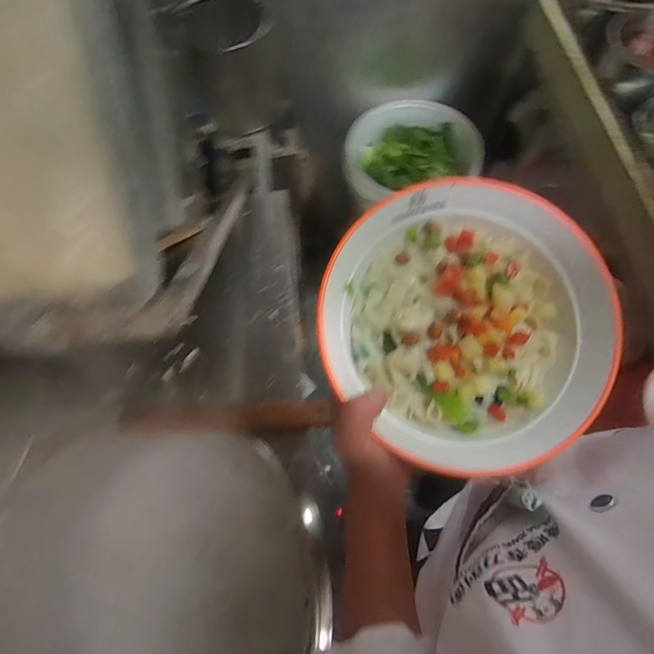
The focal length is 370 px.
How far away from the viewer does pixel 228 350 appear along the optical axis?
0.62 m

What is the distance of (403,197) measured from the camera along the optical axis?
294 mm

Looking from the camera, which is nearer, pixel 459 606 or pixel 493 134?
pixel 459 606

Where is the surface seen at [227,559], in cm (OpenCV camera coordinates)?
(-18.9, 43.9, 69.7)

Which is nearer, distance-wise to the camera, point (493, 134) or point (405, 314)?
point (405, 314)

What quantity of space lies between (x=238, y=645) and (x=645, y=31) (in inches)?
46.90

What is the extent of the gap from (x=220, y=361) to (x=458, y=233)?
436mm

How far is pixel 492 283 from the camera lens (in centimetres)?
29.1

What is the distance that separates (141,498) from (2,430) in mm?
262

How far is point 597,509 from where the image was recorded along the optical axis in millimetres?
221

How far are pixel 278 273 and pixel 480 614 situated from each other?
0.55m

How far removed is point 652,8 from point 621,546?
73.7cm

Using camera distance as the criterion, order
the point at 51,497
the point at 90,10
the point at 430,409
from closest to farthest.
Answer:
the point at 430,409 → the point at 90,10 → the point at 51,497

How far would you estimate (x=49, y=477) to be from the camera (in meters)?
0.65

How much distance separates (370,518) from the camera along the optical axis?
288mm

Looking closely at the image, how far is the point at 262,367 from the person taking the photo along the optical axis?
2.024 feet

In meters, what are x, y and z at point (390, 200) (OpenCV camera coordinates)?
(0.051, -0.101, 0.294)

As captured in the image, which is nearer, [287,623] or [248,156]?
[287,623]

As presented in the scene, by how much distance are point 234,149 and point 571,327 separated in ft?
2.26

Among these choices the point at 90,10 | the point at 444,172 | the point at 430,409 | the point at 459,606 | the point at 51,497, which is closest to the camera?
the point at 459,606

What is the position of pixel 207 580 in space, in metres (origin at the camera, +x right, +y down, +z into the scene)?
(-0.219, 0.464, 0.674)

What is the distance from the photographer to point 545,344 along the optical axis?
0.31 metres

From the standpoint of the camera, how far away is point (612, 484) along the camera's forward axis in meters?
0.24
